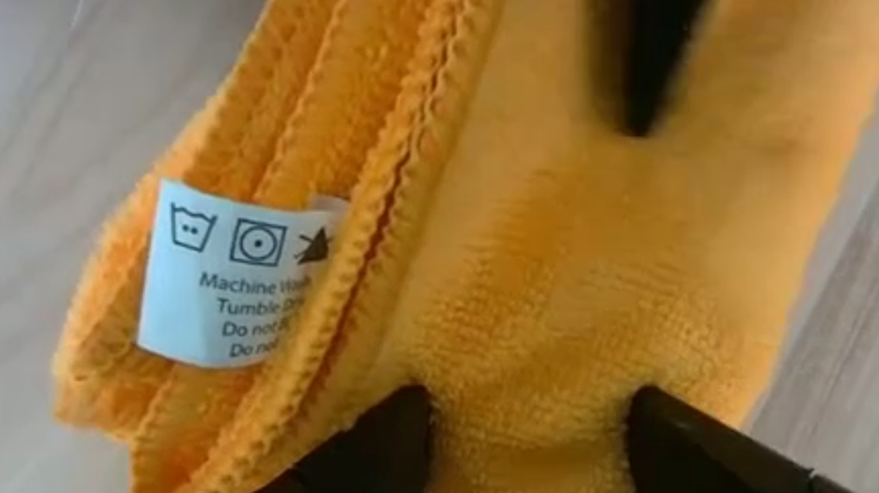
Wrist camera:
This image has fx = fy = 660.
> Is the small white tag near (239,251) lost if only the right half of the frame is kept?
yes
> Would someone who claims the small white tag near (239,251) lies left of the image centre be mistaken?
no
